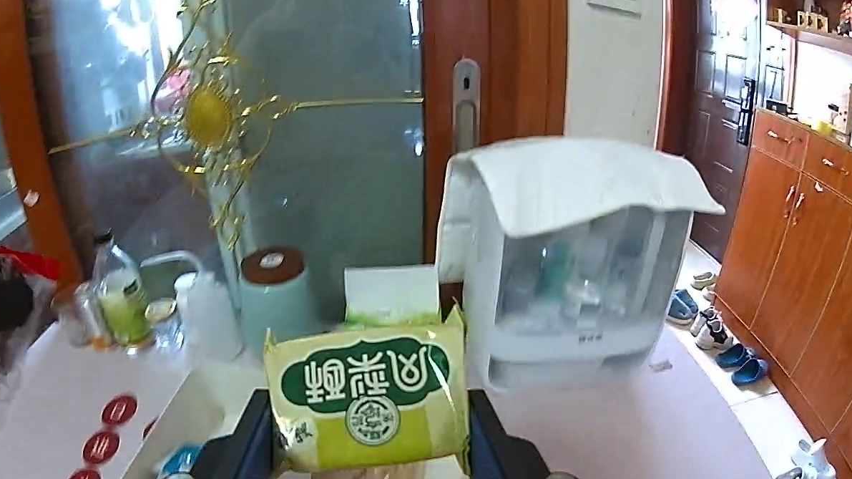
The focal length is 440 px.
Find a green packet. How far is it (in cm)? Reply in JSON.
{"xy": [357, 398], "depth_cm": 11.0}
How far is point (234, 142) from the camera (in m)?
0.567
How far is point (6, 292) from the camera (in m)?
0.117
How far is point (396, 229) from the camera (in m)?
0.645
